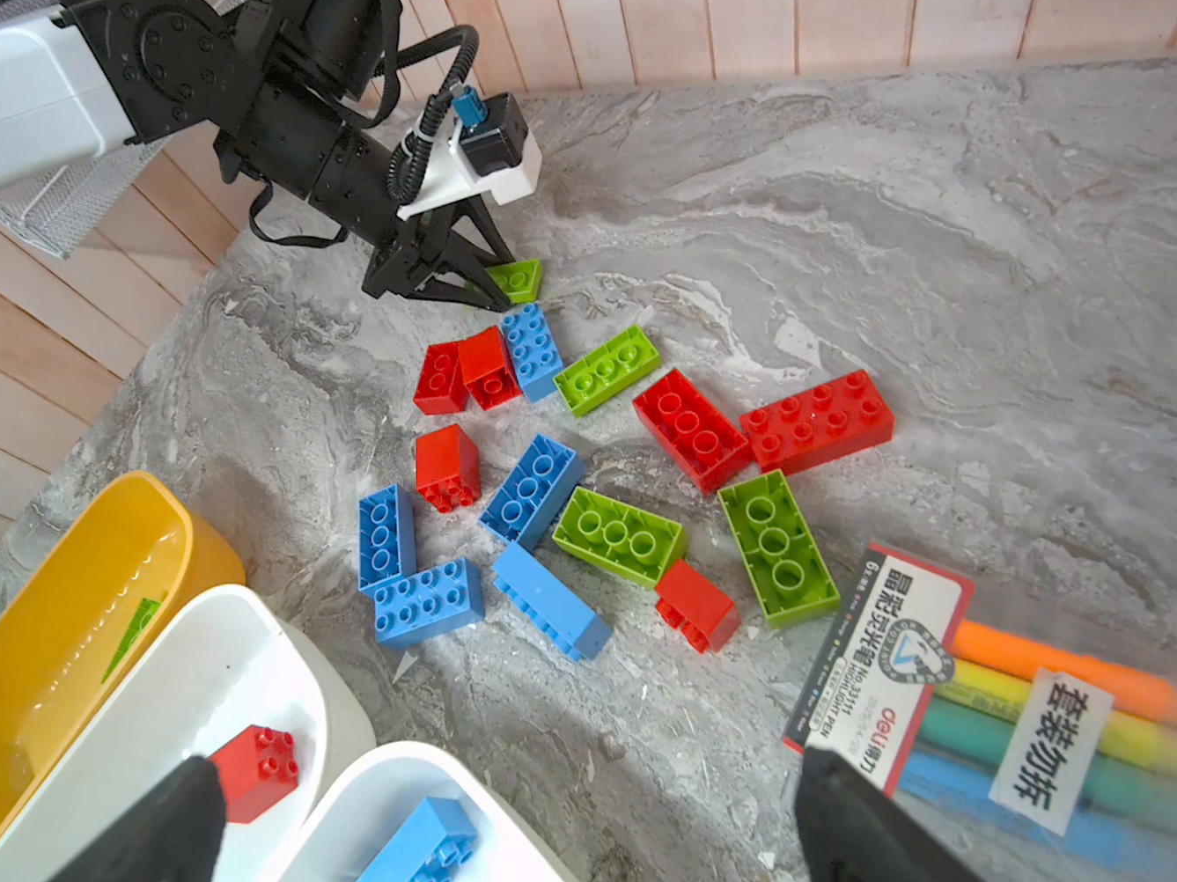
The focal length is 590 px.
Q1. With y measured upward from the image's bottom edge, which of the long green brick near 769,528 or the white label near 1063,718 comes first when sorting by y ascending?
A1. the white label

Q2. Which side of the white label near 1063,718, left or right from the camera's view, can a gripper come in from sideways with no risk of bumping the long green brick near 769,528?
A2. right

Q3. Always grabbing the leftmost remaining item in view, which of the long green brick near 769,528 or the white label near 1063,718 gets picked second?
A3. the white label

